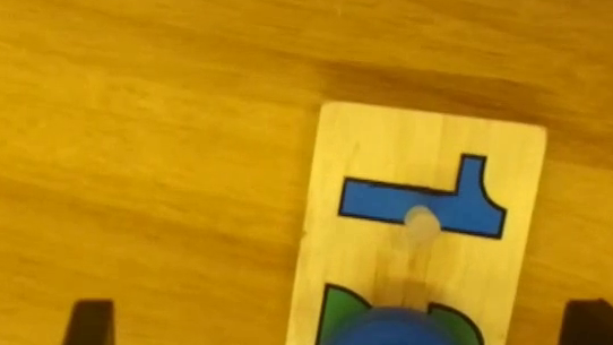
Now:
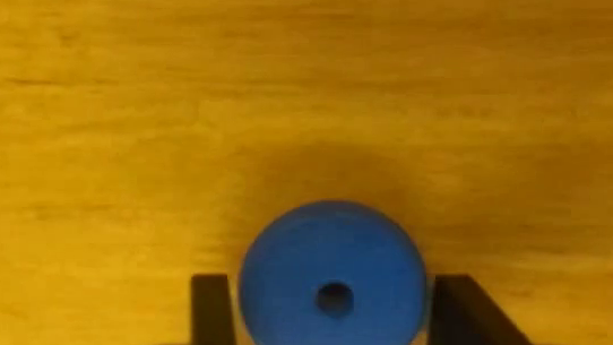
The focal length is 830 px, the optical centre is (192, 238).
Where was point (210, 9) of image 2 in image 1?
out of view
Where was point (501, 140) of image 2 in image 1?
[151, 117]
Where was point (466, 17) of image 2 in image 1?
[137, 16]
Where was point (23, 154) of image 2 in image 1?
out of view
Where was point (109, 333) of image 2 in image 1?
out of view
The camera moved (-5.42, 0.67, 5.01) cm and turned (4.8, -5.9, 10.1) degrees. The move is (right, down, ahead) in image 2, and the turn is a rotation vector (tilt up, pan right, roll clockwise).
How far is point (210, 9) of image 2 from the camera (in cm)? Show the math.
Same point in image 1: out of view, so can't triangulate
Depth by eye ≈ 17.4 cm
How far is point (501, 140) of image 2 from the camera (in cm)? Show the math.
Same point in image 1: (151, 117)
Lens distortion: small
Corrected for the turn = (151, 117) rotated by (-4.8, 5.9, -10.1) degrees = (222, 189)
Parallax in x = 222 − 501 = -279 px
Pixels from centre = 222 − 192 = 30 px
Depth = (focal length × move right − pixels from centre × move ahead) / parallax = (830 × (-5.42) − 30 × 5.01) / (-279) = (-4498.6 − 150.3) / (-279) = -4648.9 / (-279) = 16.7 cm
